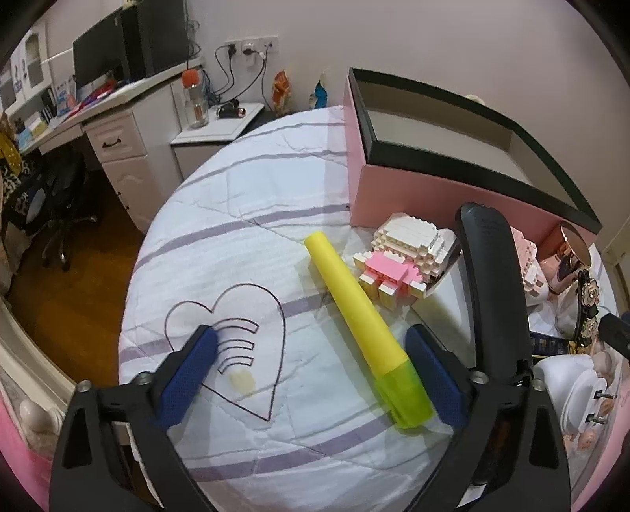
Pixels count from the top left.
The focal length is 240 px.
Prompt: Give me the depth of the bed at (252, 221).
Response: 148mm

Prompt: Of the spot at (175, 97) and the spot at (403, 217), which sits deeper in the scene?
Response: The spot at (175, 97)

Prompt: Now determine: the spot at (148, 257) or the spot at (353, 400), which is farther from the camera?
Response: The spot at (148, 257)

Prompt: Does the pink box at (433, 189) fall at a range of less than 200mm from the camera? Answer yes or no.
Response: Yes

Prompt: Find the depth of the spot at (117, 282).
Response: 903mm

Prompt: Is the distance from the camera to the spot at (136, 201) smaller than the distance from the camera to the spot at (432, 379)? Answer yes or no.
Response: No

